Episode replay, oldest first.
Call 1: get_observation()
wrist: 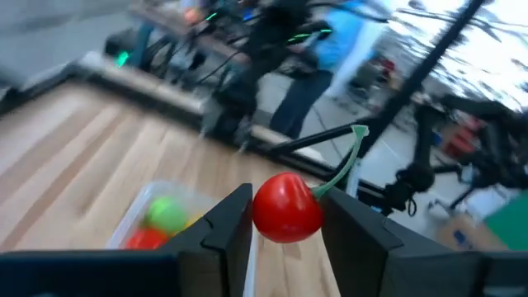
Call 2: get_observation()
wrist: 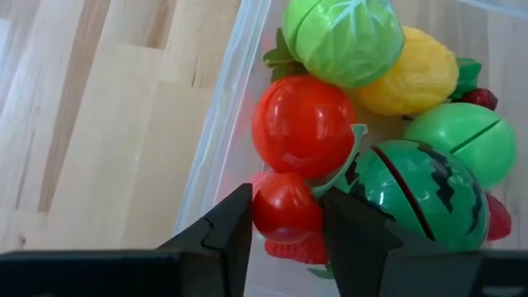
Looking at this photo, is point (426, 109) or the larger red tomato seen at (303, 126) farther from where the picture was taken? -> point (426, 109)
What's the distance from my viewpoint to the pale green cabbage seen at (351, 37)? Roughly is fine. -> around 0.11 metres
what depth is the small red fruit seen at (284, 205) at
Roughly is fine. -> around 0.09 metres
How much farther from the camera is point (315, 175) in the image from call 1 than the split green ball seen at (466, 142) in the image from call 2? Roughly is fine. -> 0.67 metres
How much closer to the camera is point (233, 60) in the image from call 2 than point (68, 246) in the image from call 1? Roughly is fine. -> 0.14 metres
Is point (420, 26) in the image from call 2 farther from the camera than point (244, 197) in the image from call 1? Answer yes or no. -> yes
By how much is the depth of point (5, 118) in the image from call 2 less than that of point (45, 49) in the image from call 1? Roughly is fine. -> 2.00 metres
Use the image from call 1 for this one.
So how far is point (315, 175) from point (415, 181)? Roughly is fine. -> around 0.35 metres
